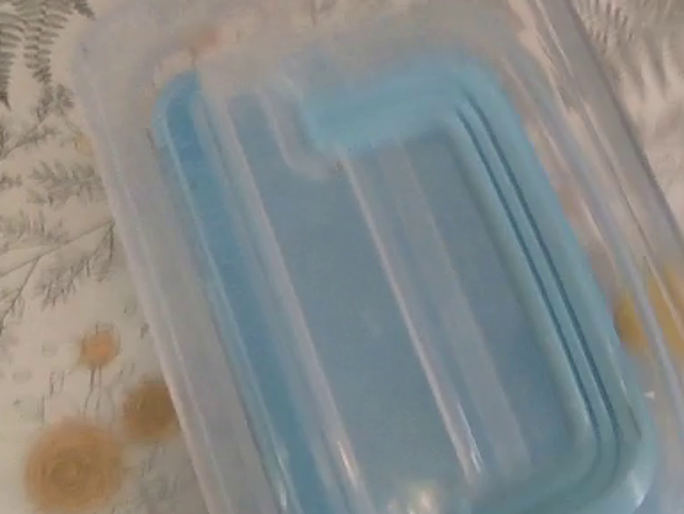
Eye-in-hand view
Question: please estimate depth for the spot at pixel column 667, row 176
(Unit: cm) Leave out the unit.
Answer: 43.3

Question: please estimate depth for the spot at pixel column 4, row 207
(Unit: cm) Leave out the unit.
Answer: 31.4

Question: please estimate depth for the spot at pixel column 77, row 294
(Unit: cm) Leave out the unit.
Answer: 31.1

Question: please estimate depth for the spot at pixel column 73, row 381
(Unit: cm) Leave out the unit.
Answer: 29.8

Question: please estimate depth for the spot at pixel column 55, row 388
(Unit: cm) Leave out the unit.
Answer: 29.5

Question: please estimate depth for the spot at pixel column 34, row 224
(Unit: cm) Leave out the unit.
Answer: 31.6

